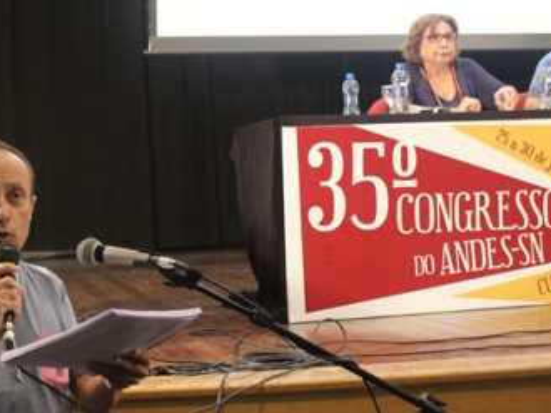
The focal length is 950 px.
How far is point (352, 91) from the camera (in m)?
3.725
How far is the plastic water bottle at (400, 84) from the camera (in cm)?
373.5
